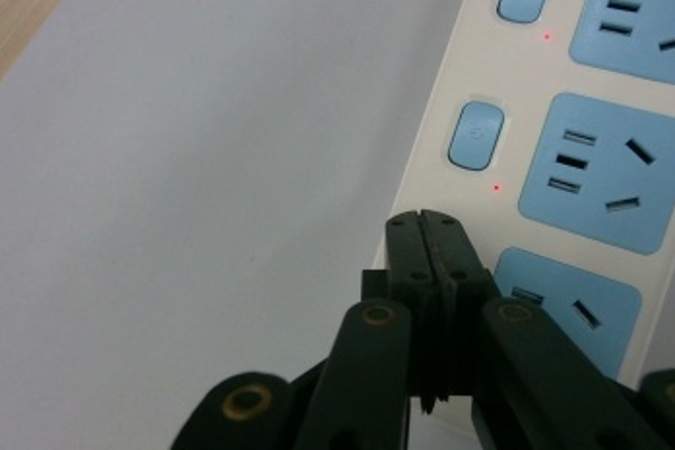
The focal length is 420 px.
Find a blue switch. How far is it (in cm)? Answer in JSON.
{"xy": [476, 132], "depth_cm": 11.3}
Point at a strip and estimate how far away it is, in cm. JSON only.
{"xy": [441, 208], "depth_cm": 11.3}
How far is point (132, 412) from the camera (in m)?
0.16
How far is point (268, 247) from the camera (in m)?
0.16
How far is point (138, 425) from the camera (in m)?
0.16
